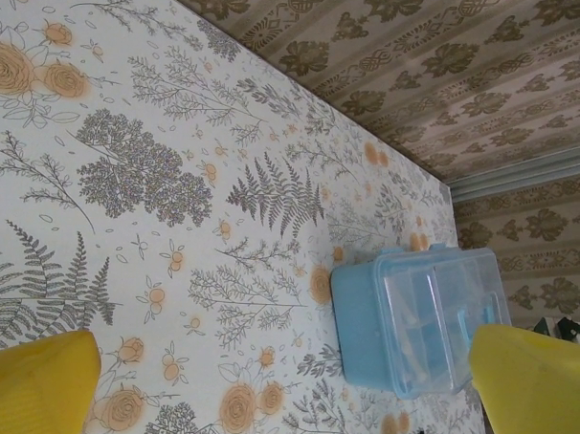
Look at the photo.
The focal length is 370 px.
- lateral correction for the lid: right
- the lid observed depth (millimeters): 400
